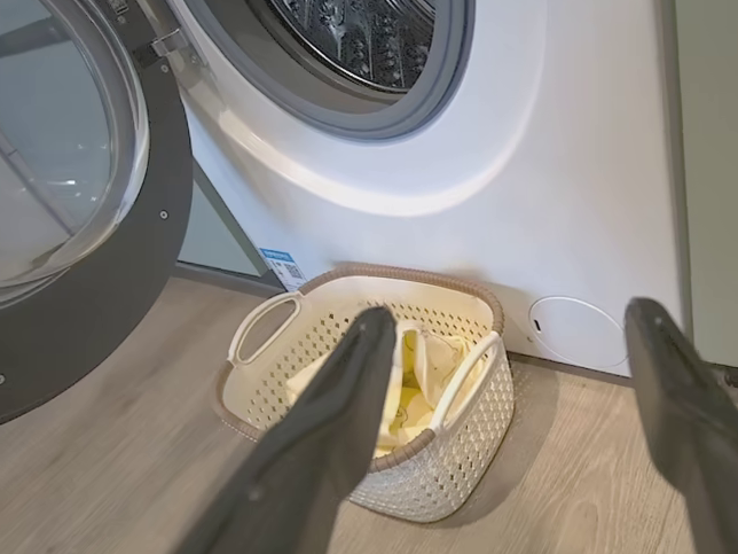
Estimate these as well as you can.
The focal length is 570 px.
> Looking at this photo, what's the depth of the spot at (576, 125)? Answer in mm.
394 mm
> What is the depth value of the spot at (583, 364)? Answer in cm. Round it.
60 cm
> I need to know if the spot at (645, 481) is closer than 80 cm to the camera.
yes
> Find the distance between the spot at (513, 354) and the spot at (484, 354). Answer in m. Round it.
0.18 m
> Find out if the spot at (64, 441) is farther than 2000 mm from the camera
no
